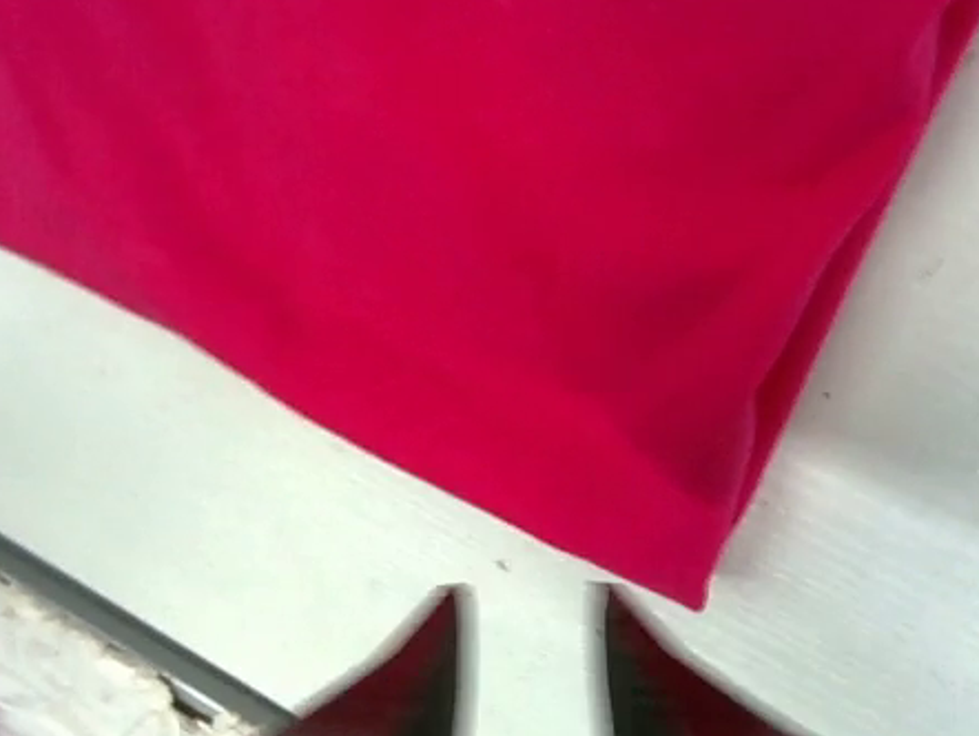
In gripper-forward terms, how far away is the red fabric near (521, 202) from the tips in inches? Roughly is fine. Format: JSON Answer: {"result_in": 3}
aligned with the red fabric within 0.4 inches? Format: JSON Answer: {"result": false}
